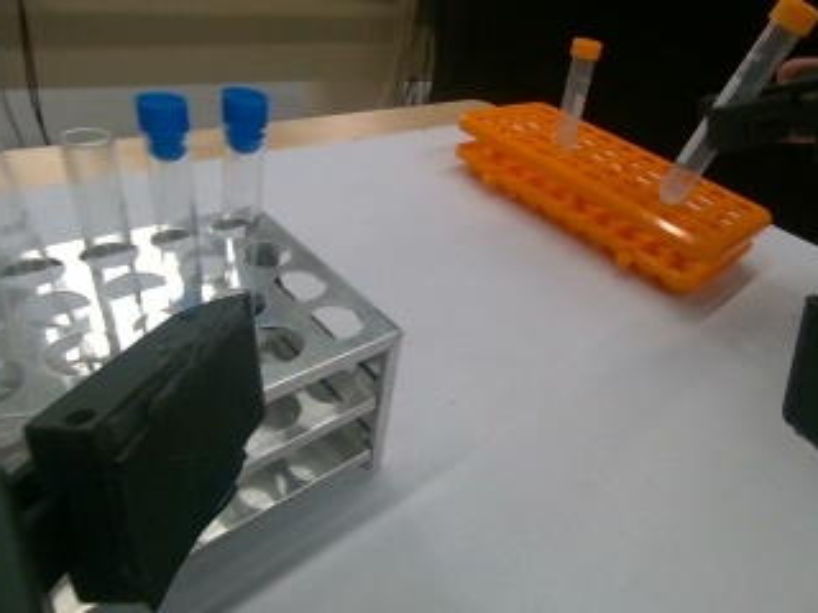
* **the orange-capped tube near [584, 44] or the blue cap near [162, 105] farther away:** orange-capped tube
* **the blue cap near [162, 105] size along longest axis (centimeters):** 2.2
